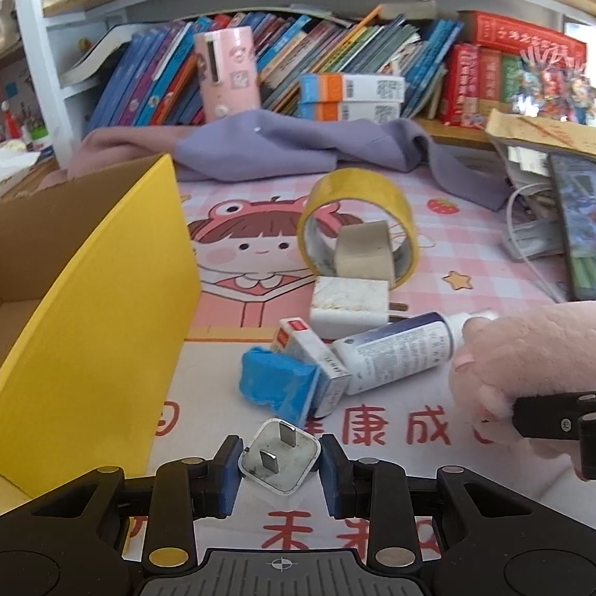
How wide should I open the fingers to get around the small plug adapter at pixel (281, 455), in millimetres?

23

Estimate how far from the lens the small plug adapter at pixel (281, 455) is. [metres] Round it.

0.13

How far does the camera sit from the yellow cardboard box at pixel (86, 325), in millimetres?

148

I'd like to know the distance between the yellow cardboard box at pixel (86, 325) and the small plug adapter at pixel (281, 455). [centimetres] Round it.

10

